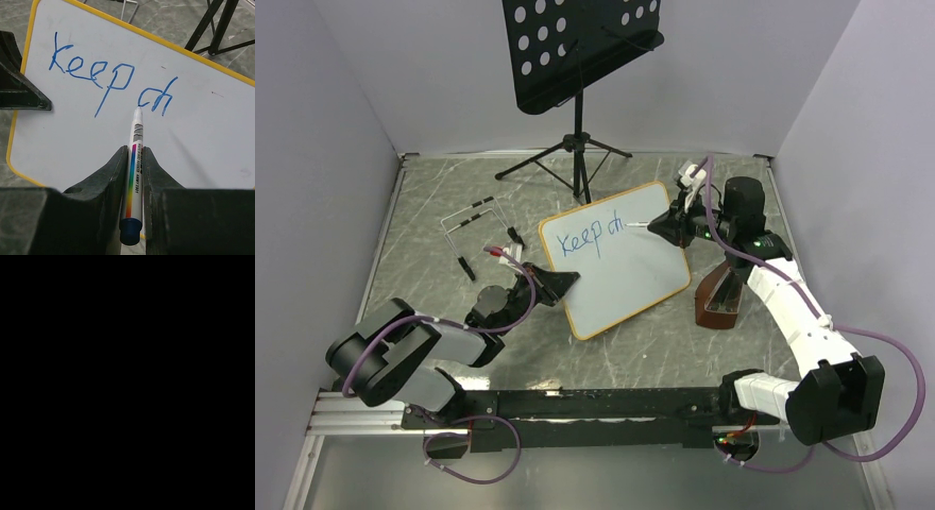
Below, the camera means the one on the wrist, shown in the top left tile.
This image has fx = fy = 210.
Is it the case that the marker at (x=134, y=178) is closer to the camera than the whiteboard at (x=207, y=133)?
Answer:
yes
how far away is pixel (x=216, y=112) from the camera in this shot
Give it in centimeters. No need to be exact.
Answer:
Somewhere near 24 cm.
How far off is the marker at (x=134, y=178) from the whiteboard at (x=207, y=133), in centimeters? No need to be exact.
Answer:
roughly 17 cm
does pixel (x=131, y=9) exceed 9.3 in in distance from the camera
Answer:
yes
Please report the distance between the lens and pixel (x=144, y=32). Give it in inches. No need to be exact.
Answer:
Its depth is about 9 in.
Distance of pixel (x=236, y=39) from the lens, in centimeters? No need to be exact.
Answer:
It's 46 cm away.
